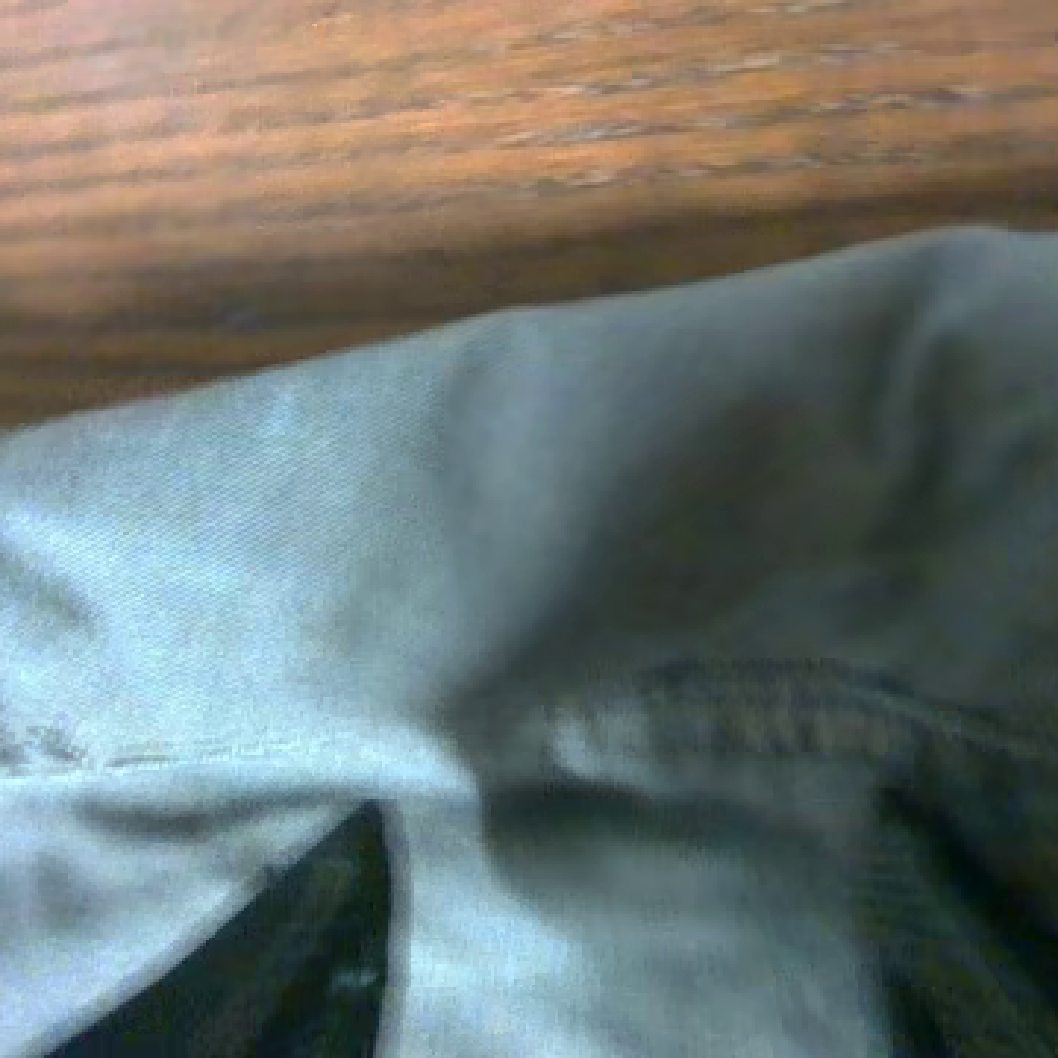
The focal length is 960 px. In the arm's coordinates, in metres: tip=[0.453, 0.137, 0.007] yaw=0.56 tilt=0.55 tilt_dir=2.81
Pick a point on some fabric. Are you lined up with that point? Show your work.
Fabric: at (1038, 530)
Spot straight below the gripper: (642, 855)
Error right in the picture ≈ 0.038 m
Error up in the picture ≈ 0.035 m
Picture right, in the arm's axes = (cos(yaw), sin(yaw)) = (cos(0.56), sin(0.56)) = (0.847, 0.531)
Picture up, in the arm's axes = (-sin(yaw), cos(yaw)) = (-0.531, 0.847)
Move = error right × picture right + error up × picture up = 0.038 × (0.847, 0.531) + 0.035 × (-0.531, 0.847) = (0.014, 0.050) m
Target = tip + move = (0.453, 0.137) + (0.014, 0.050) = (0.467, 0.187) m
Distance to move = √(0.014² + 0.050²) = 0.052 m
Lined up (within 0.02 m)? 0.052 ≥ 0.02, so no
